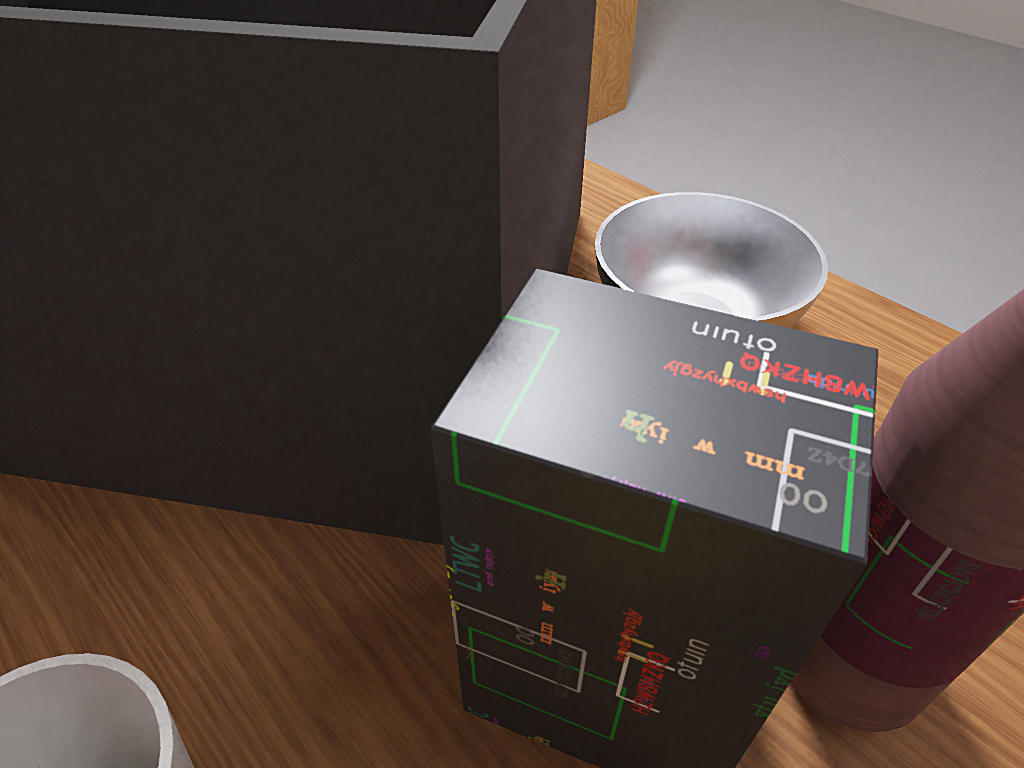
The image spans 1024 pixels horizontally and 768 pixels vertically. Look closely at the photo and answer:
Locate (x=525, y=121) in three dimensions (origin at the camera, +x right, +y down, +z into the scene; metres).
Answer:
(0.004, -0.083, 0.224)

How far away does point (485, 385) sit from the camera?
170 mm

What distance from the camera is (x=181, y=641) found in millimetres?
295

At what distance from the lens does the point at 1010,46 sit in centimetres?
260.5

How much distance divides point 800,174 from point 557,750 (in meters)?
1.95

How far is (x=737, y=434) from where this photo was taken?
0.16 meters

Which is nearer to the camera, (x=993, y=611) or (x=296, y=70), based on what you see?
(x=296, y=70)

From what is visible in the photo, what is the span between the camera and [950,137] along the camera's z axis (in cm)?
207.6

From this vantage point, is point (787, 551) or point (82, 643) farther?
point (82, 643)

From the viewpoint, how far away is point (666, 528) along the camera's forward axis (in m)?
0.15

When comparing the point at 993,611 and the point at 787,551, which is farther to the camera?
the point at 993,611

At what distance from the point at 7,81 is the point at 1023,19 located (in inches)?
129.96

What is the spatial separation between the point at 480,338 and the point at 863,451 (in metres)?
0.12

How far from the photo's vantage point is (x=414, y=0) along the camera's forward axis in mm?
444

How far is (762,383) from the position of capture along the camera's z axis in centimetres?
17.1

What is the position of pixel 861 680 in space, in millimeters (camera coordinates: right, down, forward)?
(122, 103, 248)

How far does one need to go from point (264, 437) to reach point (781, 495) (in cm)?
21.7

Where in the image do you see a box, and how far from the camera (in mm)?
(648, 519), 153 mm
